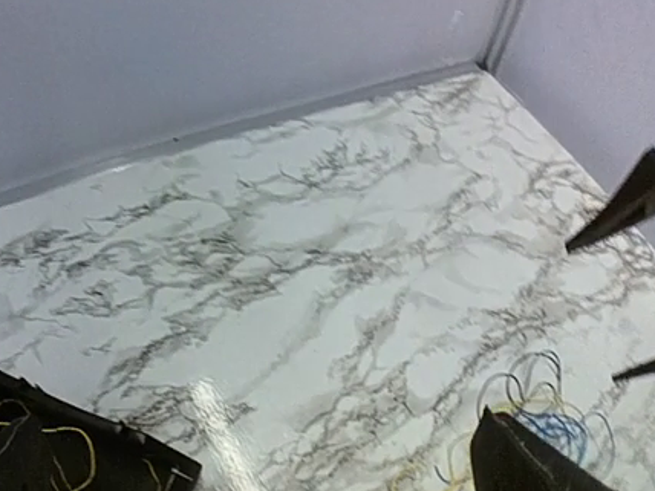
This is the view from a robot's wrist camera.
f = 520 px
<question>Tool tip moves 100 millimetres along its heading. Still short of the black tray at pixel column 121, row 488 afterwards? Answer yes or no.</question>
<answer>yes</answer>
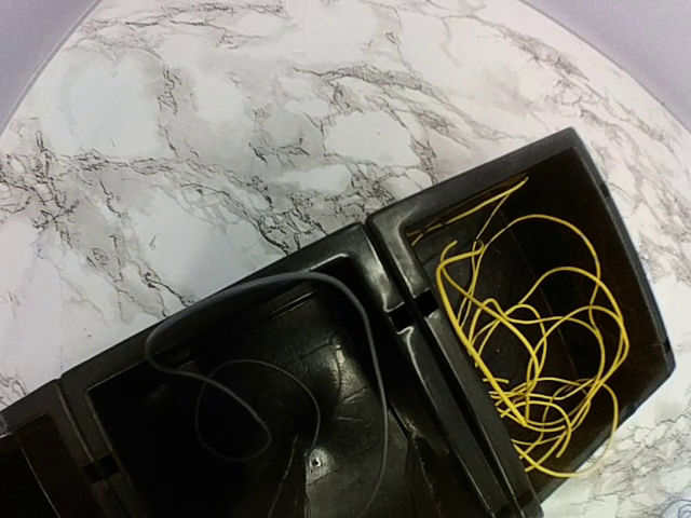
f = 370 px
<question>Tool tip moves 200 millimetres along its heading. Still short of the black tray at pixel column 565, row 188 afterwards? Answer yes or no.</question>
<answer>no</answer>
